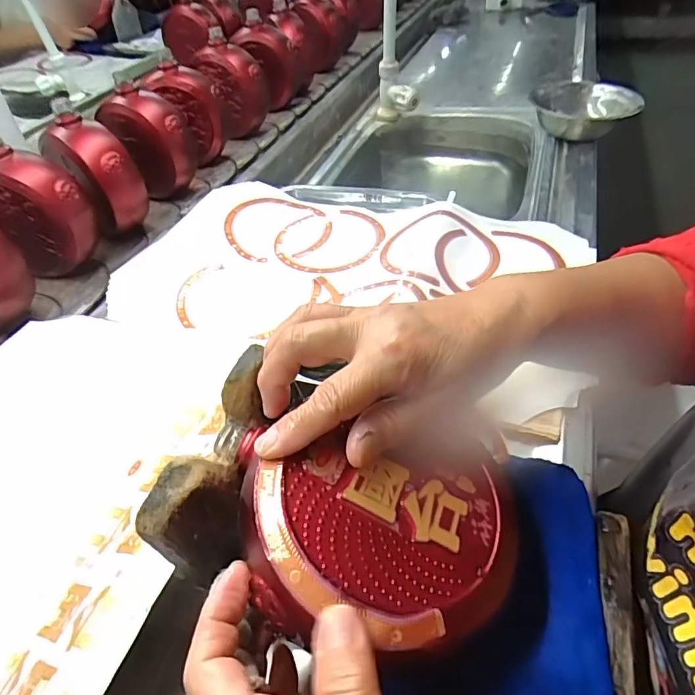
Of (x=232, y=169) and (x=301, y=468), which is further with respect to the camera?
(x=232, y=169)

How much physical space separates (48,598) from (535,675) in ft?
0.894

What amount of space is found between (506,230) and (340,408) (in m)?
0.456

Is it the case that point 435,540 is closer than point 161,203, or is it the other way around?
point 435,540

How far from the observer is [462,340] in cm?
23.4

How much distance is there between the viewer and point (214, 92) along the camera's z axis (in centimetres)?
75.4

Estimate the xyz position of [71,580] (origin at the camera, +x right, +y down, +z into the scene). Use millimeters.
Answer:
(-166, 140, 291)

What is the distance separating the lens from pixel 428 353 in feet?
0.755

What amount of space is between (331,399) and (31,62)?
1.826 meters

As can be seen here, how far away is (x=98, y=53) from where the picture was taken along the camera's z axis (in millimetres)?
1704

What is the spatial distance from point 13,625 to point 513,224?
0.602 m

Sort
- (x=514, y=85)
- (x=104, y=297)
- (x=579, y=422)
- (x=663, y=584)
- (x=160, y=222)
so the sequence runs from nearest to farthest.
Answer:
(x=663, y=584) < (x=579, y=422) < (x=104, y=297) < (x=160, y=222) < (x=514, y=85)

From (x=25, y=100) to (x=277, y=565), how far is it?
153.8 cm

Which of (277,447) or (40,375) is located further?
(40,375)

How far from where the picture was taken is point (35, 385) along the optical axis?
41.8 centimetres

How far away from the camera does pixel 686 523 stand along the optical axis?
0.674ft

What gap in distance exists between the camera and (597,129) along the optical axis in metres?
0.742

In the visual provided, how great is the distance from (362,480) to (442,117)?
89.0 cm

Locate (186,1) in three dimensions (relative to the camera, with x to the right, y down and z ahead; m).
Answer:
(-0.408, -0.878, 1.234)

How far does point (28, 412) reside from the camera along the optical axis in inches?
15.68

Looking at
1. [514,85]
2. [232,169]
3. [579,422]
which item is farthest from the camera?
[514,85]

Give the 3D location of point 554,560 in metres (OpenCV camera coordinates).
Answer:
(0.114, 0.117, 0.267)

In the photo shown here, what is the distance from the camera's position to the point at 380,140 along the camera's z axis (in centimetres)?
92.8
